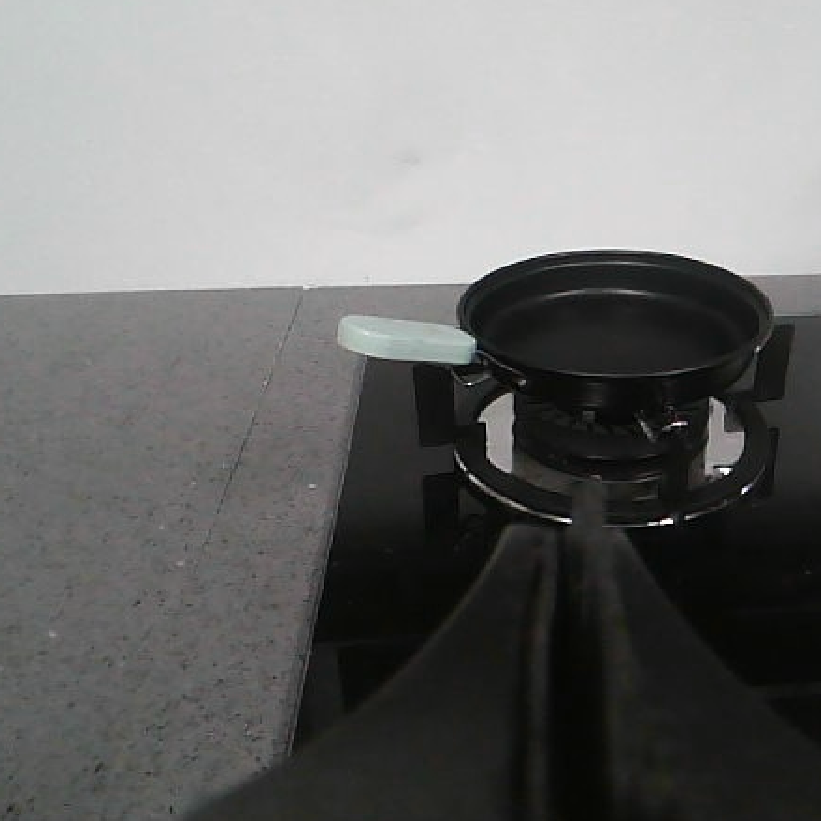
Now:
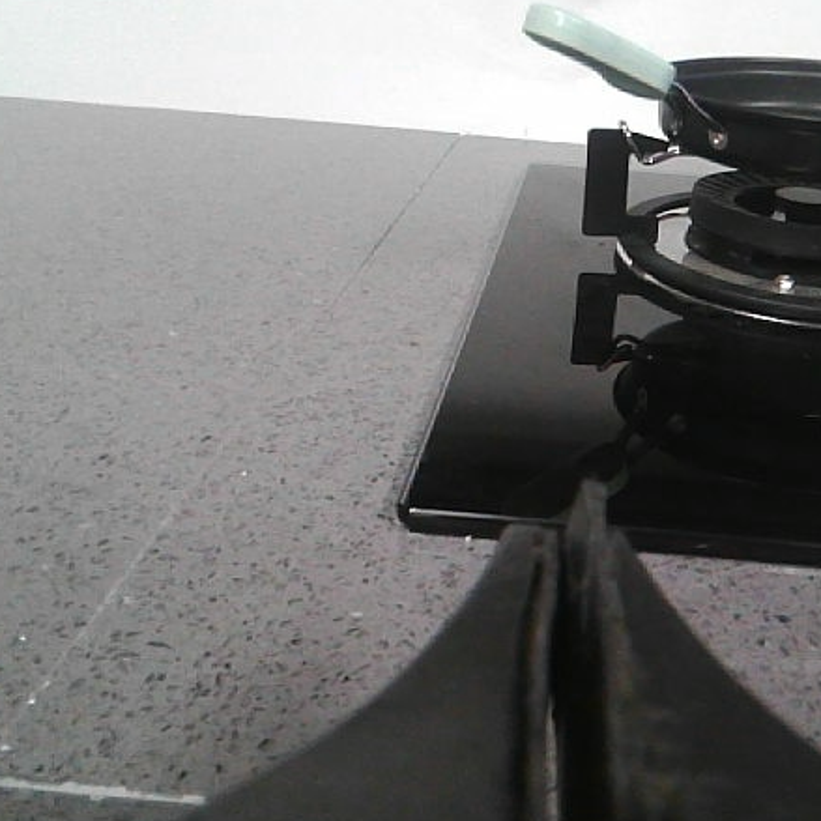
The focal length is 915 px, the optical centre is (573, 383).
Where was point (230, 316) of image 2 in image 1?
[104, 597]
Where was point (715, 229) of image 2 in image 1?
[535, 433]
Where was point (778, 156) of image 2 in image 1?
[574, 398]
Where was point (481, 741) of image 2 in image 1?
on the gripper
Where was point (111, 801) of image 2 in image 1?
out of view
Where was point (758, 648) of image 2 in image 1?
out of view
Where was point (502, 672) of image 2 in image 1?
on the gripper
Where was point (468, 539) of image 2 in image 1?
out of view
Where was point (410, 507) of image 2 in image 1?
out of view
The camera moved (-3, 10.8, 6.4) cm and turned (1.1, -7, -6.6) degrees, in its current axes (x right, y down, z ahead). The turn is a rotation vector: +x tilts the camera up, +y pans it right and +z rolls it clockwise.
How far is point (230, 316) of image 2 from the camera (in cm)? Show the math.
Match in image 1: (104, 597)
Lens distortion: small
Corrected for the turn = (104, 597) rotated by (-1.1, 7, 6.6) degrees = (215, 557)
Disparity in y = 557 - 316 = 241 px
Pixels from centre = 557 - 383 = 174 px
Depth = (focal length * move down - pixels from centre * move ahead) / disparity = (915 * 10.8 - 174 * 6.4) / 241 = (9882 - 1113.6) / 241 = 8768.4 / 241 = 36.4 cm
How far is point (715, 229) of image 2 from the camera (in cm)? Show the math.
Match in image 1: (535, 433)
Lens distortion: small
Corrected for the turn = (535, 433) rotated by (-1.1, 7, 6.6) degrees = (640, 452)
Disparity in y = 452 - 229 = 223 px
Pixels from centre = 452 - 383 = 69 px
Depth = (focal length * move down - pixels from centre * move ahead) / disparity = (915 * 10.8 - 69 * 6.4) / 223 = (9882 - 441.6) / 223 = 9440.4 / 223 = 42.3 cm
